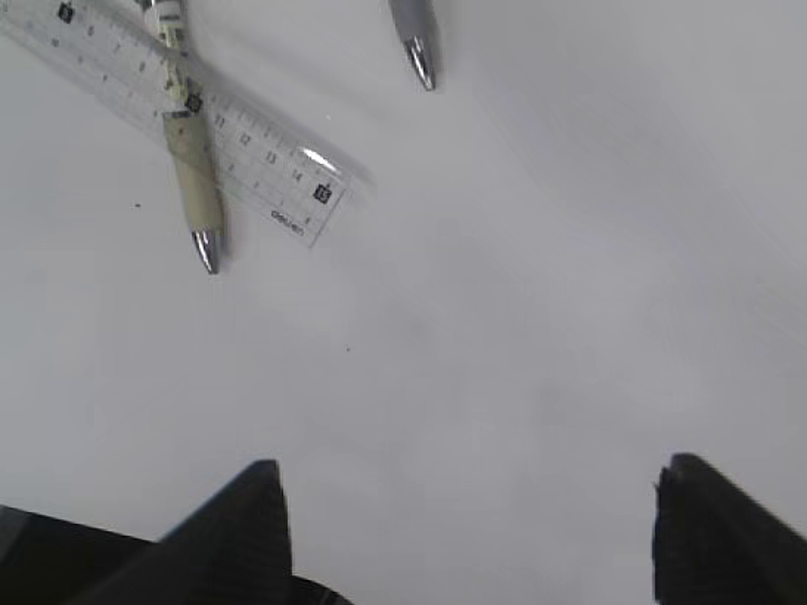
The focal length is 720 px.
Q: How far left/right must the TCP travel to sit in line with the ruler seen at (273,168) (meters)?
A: left 0.060
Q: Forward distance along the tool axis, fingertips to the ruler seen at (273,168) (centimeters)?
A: 13.5
